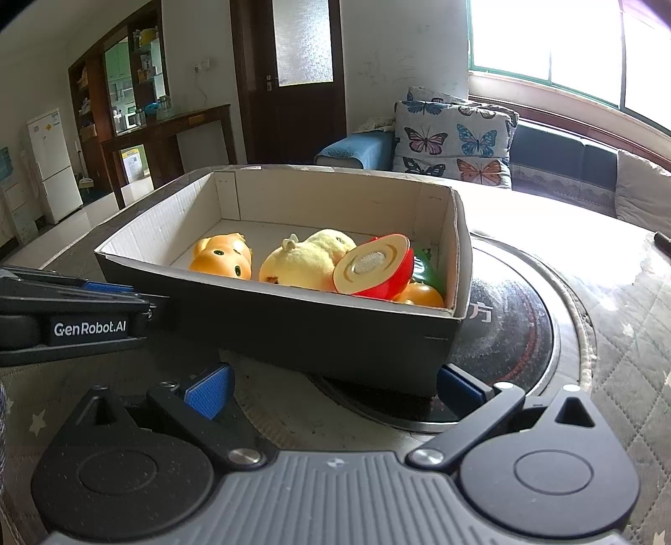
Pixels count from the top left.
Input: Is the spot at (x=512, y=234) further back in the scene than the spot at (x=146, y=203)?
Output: no
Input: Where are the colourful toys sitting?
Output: They are inside an open box with dark outer sides and a pale interior.
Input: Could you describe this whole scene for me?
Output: A robot gripper faces an open box of colourful toys on a round table with a quilted covering. Behind it is a bright living area with a blue sofa, patterned cushions and a large window. A door with a glass panel and a white refrigerator are visible further back.
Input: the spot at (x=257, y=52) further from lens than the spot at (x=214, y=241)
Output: yes
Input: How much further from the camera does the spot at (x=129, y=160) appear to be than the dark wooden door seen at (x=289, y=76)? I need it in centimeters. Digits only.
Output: 120.1
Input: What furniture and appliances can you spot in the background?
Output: I can see a blue sofa, a wooden counter, wooden shelving and a white refrigerator.
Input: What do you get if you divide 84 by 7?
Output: You get 12.
